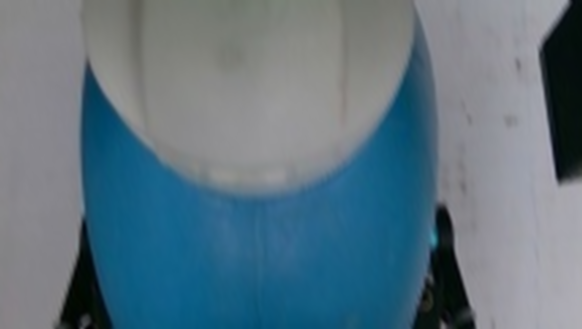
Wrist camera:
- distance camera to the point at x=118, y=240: 88mm
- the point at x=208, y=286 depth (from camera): 84mm
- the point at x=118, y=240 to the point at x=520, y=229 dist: 275mm
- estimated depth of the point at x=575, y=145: 89mm
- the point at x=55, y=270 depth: 314mm
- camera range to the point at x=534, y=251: 317mm
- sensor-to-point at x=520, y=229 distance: 317mm
